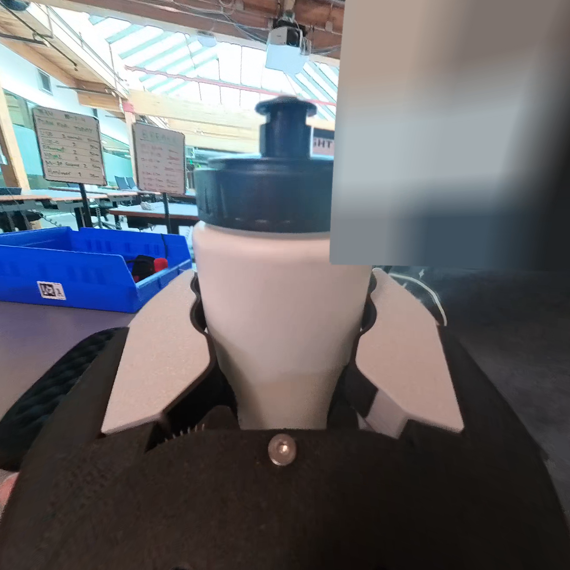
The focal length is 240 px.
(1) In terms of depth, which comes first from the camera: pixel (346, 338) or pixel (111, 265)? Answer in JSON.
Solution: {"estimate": "pixel (346, 338)"}
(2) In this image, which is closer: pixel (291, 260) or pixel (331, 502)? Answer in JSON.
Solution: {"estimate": "pixel (331, 502)"}
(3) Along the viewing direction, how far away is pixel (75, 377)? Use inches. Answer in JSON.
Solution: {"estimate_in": 9.3}
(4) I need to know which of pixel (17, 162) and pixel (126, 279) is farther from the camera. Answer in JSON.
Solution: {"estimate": "pixel (17, 162)"}
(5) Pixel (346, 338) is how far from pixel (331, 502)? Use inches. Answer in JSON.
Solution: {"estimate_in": 2.0}
